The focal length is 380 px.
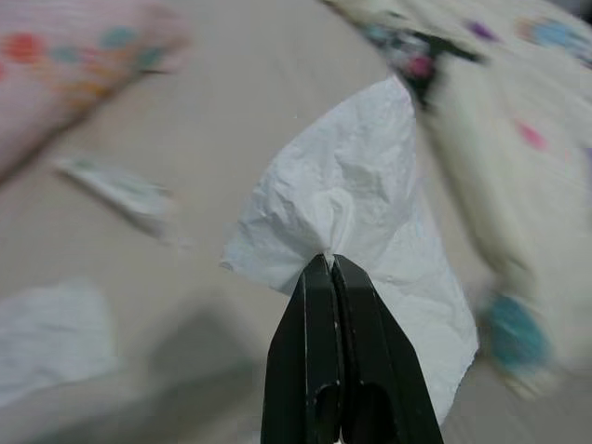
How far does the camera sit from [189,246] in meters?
0.390

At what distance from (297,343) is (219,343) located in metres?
0.299

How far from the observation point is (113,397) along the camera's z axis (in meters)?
0.324

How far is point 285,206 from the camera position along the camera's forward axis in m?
0.110

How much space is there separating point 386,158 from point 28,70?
0.406 meters

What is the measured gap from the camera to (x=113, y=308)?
0.353 meters

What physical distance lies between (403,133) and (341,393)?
0.303 feet

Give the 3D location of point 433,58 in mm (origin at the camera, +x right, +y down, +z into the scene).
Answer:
(225, -268, 604)

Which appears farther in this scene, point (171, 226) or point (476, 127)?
point (476, 127)

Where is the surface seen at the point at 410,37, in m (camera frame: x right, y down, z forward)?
(0.202, -0.323, 0.648)

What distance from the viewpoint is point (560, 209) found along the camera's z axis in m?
0.449

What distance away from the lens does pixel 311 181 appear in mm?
118

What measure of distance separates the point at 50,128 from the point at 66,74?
0.197ft

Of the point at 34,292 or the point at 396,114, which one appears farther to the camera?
the point at 34,292

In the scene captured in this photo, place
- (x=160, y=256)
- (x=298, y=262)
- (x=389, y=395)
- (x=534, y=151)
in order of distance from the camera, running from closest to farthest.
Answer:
(x=389, y=395), (x=298, y=262), (x=160, y=256), (x=534, y=151)

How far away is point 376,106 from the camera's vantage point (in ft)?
0.416

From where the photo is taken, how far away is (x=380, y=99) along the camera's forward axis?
0.127 m

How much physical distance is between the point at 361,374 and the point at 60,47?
46.1cm

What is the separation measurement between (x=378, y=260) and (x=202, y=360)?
0.265 m

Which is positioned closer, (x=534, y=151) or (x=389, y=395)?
(x=389, y=395)

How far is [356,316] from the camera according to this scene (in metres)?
0.078

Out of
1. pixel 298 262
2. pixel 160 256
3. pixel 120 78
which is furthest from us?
pixel 120 78

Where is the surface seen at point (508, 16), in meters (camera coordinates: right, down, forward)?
(0.472, -0.456, 0.817)
